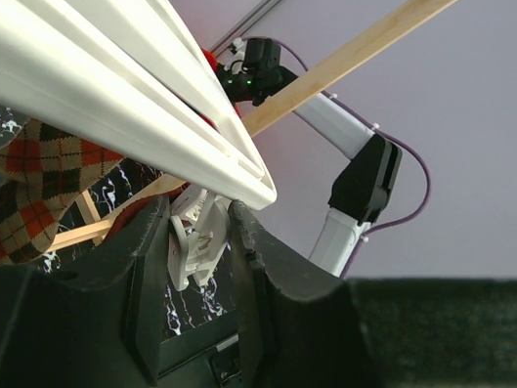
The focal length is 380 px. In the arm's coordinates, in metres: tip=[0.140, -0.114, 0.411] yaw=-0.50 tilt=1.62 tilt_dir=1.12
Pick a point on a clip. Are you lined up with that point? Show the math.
Clip: pixel (196, 246)
Spot straight below the gripper: (200, 206)
Offset right in the picture: about 0.005 m
Offset up in the picture: about -0.012 m
Picture right, in the arm's axes = (cos(yaw), sin(yaw)) = (cos(-0.50), sin(-0.50)) = (0.878, -0.479)
Picture up, in the arm's axes = (-sin(yaw), cos(yaw)) = (0.479, 0.878)
Move = offset right * picture right + offset up * picture up = 0.005 * (0.878, -0.479) + (-0.012) * (0.479, 0.878) = (-0.001, -0.013) m
Target = tip + move = (0.140, -0.114) + (-0.001, -0.013) = (0.139, -0.127) m
Length of the move = sqrt((-0.001)^2 + (-0.013)^2) = 0.013 m
Lined up (within 0.02 m)? 0.013 < 0.02, so yes
